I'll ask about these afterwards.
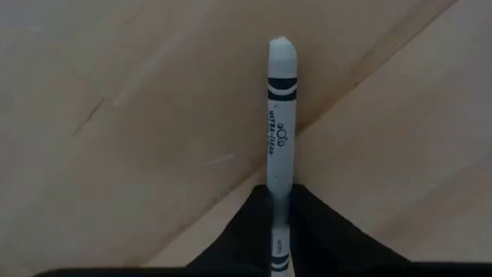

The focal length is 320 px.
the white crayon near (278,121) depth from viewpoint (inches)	4
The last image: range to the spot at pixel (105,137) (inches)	4
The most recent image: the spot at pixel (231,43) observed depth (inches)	3
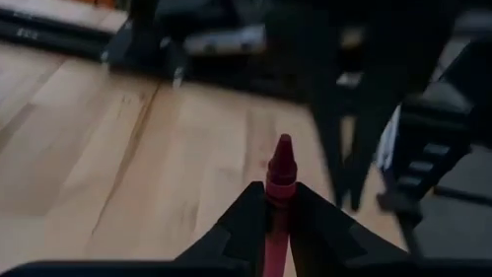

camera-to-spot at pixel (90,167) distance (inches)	14
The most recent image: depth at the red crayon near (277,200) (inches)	4
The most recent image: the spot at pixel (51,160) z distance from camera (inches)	14
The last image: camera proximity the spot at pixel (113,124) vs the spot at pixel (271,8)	spot at pixel (271,8)
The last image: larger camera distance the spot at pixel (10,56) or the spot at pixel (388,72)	spot at pixel (10,56)
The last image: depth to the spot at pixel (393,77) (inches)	5
